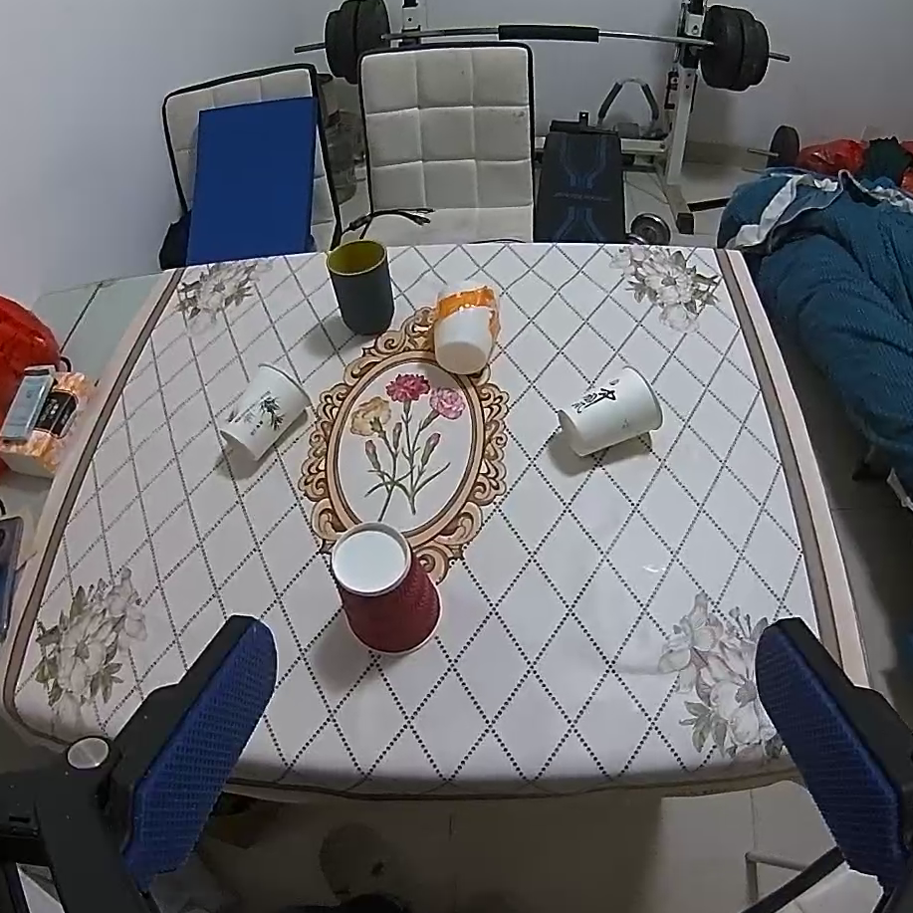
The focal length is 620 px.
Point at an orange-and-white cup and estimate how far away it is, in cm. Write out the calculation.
Position in the image: (470, 306)
Edges: (466, 283), (466, 374)
Size in the image = 374 − 283 = 91 px
Actual size ≈ 10.6 cm
Depth = focal length × actual size / size in the image = 620 × 10.6 / 91 = 72.2 cm
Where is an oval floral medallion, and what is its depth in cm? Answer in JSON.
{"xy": [409, 441], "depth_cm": 65.7}
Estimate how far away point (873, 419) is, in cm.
121.8
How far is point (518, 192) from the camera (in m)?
1.433
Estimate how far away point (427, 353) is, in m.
0.734
